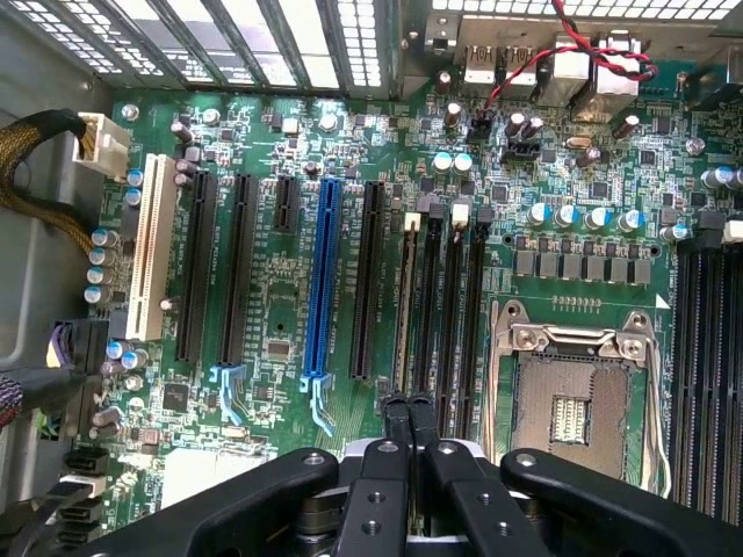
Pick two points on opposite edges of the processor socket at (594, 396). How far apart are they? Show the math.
Actual span ≈ 7.5 cm
Edges: (485, 388), (660, 402)
Span in pixels = √((660 − 485)² + (402 − 388)²) = 176 px
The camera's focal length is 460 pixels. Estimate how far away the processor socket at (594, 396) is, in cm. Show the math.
Depth = focal length × actual span / span in pixels = 460 × 7.5 / 176 = 19.6 cm
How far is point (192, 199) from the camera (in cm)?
21.0
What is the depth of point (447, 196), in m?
0.214
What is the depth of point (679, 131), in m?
0.209
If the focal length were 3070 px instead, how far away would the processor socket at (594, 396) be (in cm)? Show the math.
Depth = focal length × actual span / span in pixels = 3070 × 7.5 / 176 = 130.8 cm
